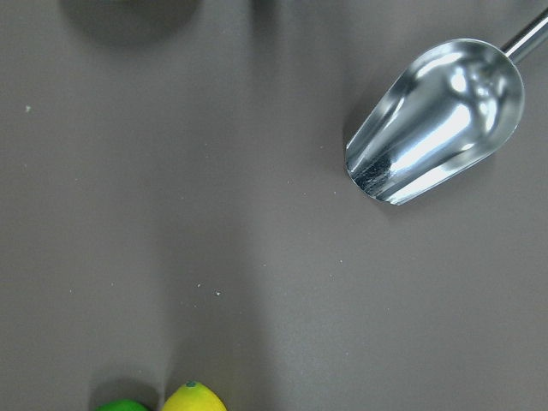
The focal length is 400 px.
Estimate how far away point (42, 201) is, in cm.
37.1
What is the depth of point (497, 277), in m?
0.355
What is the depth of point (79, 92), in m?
0.364
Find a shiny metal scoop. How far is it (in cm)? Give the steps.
Pixel: (437, 119)
Endpoints: (425, 51), (485, 158)
Size in pixels = sqrt((485 - 425)**2 + (158 - 51)**2) = 123 px
Actual size ~ 10.1 cm
Depth = focal length * actual size / size in pixels = 400 * 10.1 / 123 = 32.8 cm
